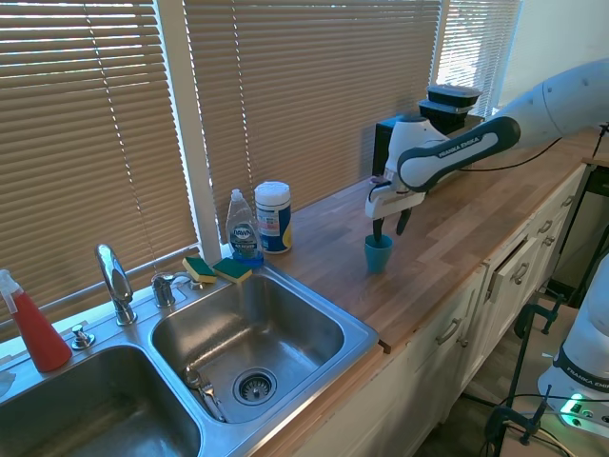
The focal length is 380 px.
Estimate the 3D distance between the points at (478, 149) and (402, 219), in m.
0.377
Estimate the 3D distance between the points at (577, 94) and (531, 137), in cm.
9.5
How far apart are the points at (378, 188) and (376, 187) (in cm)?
1.1
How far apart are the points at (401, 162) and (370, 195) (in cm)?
14.3
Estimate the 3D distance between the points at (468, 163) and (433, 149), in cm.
7.5
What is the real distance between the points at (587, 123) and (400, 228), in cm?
53.1
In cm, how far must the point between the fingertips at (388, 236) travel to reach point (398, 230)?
3.9
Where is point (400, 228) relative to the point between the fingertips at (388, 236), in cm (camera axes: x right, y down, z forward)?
3.5, -2.2, 0.8
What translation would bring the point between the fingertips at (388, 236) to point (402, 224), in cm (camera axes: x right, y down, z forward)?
3.7, -3.6, -0.3
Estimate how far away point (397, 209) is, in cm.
103.0
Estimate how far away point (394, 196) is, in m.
0.999
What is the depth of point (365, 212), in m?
0.999
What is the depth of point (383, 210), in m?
0.999
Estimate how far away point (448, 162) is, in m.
0.778
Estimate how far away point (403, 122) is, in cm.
89.7
